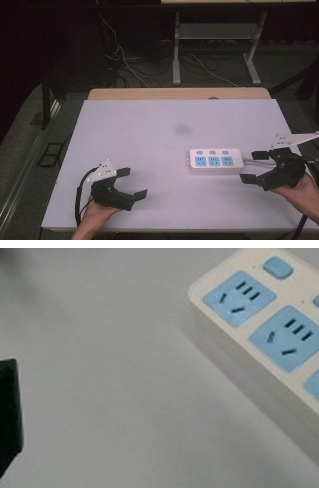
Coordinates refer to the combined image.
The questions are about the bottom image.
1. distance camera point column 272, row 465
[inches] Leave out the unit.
8.6
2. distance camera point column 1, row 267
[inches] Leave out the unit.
14.7
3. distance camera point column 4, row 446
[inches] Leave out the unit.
3.4
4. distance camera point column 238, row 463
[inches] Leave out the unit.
8.8
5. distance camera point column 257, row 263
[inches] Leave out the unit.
10.0
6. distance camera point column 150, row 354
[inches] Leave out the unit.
10.9
